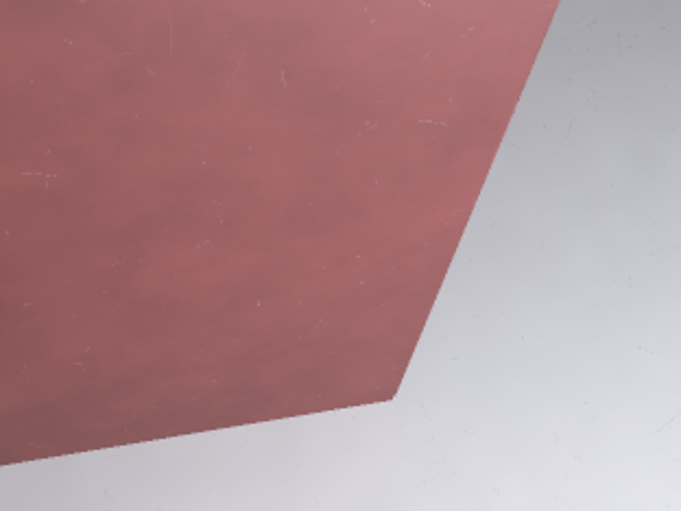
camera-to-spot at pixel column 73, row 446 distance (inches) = 24.5
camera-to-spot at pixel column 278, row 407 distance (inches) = 25.6
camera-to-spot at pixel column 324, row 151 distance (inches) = 16.8
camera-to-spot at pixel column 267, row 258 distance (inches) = 19.2
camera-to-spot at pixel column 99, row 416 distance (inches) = 23.4
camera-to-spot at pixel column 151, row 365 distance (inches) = 21.8
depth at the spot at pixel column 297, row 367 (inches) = 23.9
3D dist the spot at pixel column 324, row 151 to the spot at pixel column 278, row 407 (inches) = 10.8
